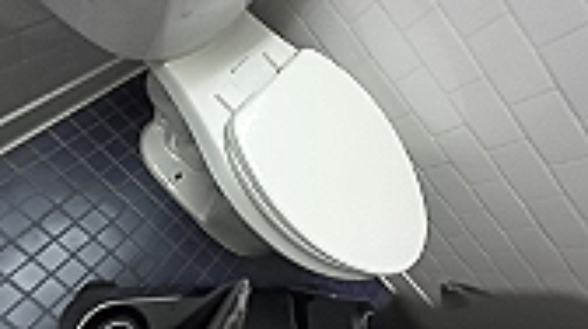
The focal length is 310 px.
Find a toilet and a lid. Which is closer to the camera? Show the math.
Toilet: pixel (274, 152), depth ≈ 46.7 cm
Lid: pixel (316, 148), depth ≈ 51.7 cm
Comparison: 46.7 < 51.7
Closer: toilet
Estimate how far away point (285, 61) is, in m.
0.570
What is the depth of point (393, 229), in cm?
56.6
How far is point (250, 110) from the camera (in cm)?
47.1
